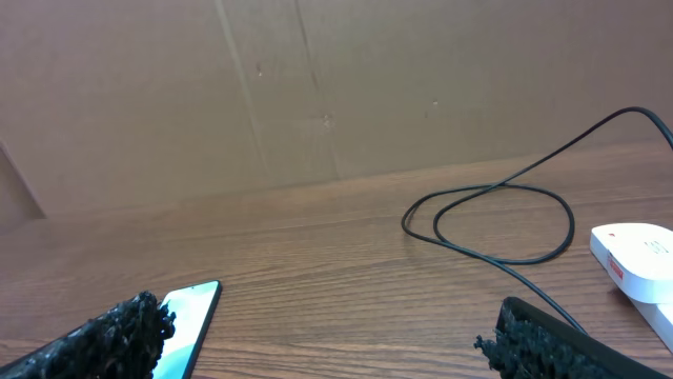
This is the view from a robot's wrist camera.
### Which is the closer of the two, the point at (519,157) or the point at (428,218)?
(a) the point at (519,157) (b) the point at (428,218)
b

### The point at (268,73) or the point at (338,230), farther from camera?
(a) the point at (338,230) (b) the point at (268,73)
b

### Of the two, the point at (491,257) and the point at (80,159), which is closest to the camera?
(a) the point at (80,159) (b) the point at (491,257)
b

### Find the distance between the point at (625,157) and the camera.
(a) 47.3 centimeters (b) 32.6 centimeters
a

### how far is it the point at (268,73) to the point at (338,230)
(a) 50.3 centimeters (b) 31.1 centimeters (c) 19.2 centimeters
b

